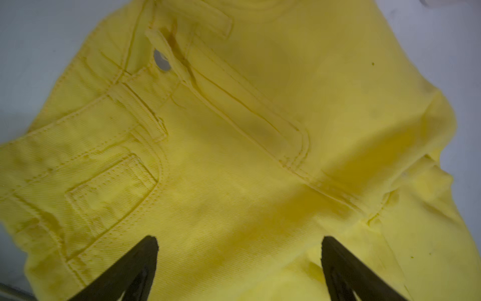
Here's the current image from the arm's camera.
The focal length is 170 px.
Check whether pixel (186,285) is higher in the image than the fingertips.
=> No.
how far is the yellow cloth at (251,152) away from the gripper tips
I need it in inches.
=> Distance is 3.5 inches.
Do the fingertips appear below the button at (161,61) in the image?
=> Yes.
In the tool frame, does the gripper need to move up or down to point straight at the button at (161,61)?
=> You'd move up.
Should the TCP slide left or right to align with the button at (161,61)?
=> The button at (161,61)? left.
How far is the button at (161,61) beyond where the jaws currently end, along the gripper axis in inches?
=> That'd be 4.1 inches.
